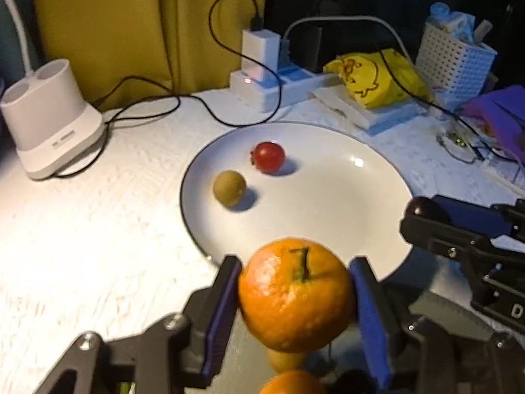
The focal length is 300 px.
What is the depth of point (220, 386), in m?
0.139
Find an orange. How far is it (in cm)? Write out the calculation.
Position in the image: (294, 286)
Edge pixels: (239, 304), (352, 287)
Apparent size = √((352 - 239)² + (304 - 287)²) = 114 px
Physical size ≈ 3.9 cm
Distance from the camera = focal length × physical size / apparent size = 300 × 3.9 / 114 = 10.3 cm
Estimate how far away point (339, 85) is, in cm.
37.4
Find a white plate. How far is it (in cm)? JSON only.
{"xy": [338, 194], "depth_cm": 25.7}
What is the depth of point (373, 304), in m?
0.085
